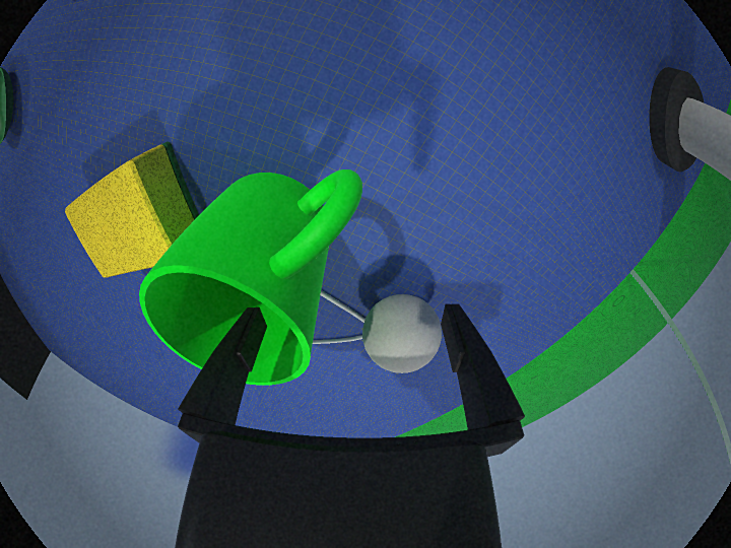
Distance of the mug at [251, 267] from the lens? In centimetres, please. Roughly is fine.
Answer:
Roughly 8 cm.
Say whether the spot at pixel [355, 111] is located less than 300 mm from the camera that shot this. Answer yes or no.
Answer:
Yes.
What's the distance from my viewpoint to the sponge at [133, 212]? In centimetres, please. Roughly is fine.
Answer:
Depth: 10 cm.
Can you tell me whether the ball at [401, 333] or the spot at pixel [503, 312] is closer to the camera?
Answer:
the ball at [401, 333]
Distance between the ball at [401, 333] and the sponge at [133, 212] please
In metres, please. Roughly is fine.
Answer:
It's about 0.18 m.
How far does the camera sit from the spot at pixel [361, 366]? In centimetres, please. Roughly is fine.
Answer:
It's 27 cm away.
